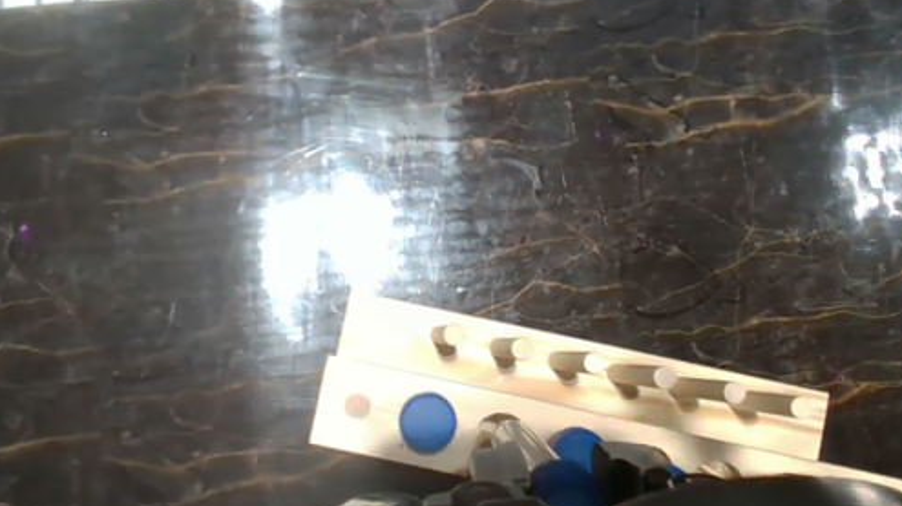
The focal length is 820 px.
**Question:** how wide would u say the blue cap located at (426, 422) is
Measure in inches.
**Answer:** 0.8

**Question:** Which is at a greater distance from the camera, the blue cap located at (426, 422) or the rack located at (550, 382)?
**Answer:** rack

